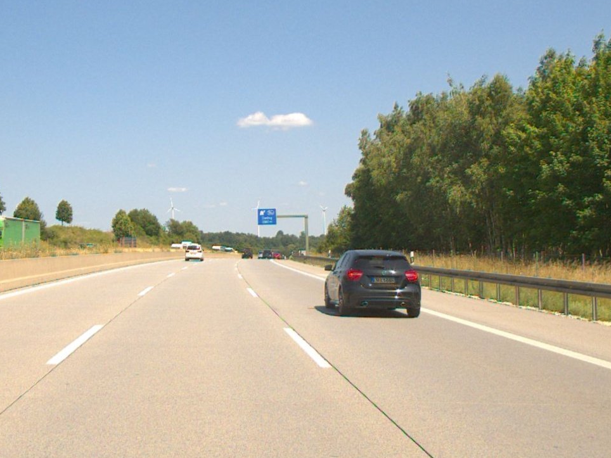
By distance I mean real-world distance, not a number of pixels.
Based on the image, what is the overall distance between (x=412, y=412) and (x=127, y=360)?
487 centimetres

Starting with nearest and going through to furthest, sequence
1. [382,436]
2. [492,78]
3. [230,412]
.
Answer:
[382,436] < [230,412] < [492,78]

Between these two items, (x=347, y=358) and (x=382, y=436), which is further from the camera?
(x=347, y=358)

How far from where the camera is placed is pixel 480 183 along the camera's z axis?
72.4 meters

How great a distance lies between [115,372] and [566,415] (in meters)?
5.12

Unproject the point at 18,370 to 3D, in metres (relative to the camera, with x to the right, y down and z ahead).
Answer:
(-3.39, 1.59, 11.83)

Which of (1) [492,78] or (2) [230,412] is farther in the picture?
(1) [492,78]

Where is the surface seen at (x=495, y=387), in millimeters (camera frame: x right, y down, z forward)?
(2114, 1688, 11624)

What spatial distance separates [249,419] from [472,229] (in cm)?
7015

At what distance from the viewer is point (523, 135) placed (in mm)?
58554

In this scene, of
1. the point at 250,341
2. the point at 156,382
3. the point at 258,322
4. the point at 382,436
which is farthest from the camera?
the point at 258,322

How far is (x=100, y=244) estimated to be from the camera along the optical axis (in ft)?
202

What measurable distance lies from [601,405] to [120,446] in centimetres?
515

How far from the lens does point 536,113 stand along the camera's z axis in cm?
6004

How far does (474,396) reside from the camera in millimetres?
10741

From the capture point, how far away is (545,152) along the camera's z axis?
55717 mm

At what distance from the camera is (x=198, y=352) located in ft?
47.2

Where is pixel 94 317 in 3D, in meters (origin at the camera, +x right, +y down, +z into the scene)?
(-4.34, 1.73, 20.73)

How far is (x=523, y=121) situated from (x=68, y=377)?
51.2 m

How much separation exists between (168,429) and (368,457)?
1.86 m

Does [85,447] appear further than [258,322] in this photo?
No

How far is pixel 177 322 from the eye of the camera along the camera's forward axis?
64.0 feet

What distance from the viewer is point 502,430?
29.1ft
